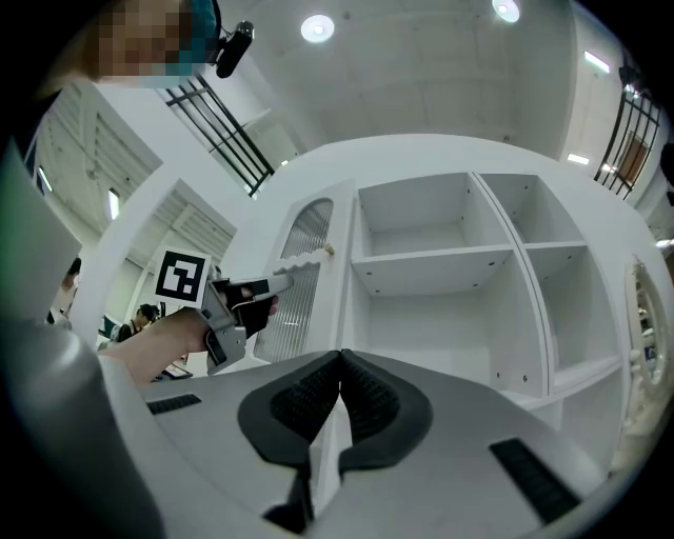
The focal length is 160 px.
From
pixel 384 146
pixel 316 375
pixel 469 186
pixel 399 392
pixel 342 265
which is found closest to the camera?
pixel 399 392

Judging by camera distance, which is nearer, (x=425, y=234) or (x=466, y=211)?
(x=466, y=211)

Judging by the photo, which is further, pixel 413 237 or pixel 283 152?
pixel 283 152

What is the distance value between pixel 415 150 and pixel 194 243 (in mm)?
3353

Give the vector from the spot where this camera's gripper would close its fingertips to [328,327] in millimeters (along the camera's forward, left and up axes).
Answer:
(183, 16, -57)

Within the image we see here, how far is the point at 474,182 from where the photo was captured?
1.258 feet

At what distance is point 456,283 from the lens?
41.5 centimetres

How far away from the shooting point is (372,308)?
552 mm

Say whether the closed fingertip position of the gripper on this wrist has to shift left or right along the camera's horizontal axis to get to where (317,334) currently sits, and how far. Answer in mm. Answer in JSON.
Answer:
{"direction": "left", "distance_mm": 36}

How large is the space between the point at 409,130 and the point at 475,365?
4752mm

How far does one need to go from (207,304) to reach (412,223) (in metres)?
0.722

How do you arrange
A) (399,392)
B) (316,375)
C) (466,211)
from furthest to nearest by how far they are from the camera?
(466,211), (316,375), (399,392)

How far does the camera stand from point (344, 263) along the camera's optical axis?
0.370 metres

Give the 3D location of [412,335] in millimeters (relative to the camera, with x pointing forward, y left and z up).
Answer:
(462, -229, -209)

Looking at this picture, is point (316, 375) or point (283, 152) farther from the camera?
point (283, 152)

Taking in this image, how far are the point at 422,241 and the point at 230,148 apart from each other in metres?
2.799

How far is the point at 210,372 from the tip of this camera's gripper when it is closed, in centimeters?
17.9

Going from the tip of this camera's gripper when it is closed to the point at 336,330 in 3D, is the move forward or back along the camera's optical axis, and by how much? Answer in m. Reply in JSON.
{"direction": "forward", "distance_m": 0.191}

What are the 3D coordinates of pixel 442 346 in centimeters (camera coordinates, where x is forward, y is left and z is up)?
(41.0, -31.2, -23.6)

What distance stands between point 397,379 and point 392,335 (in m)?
0.472

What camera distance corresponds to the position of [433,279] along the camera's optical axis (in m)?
0.410

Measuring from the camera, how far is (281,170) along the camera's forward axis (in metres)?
2.162

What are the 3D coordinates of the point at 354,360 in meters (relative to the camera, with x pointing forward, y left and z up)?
(0.091, -0.009, -0.056)

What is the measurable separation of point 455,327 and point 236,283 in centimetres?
57.1

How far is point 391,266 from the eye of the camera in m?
0.382

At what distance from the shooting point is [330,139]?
11.488 feet

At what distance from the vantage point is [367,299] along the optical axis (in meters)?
0.508
